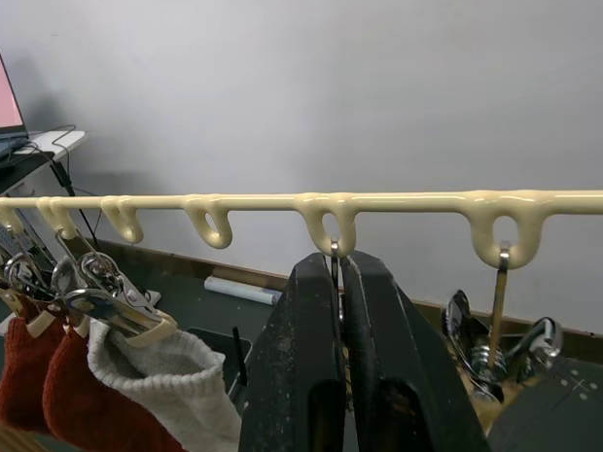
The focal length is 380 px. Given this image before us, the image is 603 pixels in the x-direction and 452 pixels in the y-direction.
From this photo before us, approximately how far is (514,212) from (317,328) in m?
0.057

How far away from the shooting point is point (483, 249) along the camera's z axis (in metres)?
0.100

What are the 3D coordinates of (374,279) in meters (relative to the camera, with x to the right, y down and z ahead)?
(0.016, 0.011, 0.080)

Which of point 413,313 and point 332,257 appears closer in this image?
point 413,313

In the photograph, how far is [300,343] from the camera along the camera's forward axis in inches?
2.51

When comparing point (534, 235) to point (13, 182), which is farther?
point (13, 182)

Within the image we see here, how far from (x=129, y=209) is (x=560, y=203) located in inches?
4.92

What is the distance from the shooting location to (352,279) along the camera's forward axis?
0.085 m

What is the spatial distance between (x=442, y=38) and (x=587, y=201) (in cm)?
67.1

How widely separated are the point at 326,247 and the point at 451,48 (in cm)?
67.4

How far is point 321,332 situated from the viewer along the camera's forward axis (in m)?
0.066

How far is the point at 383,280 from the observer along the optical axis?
0.262ft

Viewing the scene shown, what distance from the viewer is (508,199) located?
89 millimetres

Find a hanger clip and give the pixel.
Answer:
(336, 255)

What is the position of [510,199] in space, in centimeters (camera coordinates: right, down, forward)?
(4.9, -0.6, 8.9)

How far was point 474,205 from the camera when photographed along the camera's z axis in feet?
0.300

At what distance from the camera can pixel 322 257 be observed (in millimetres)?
92
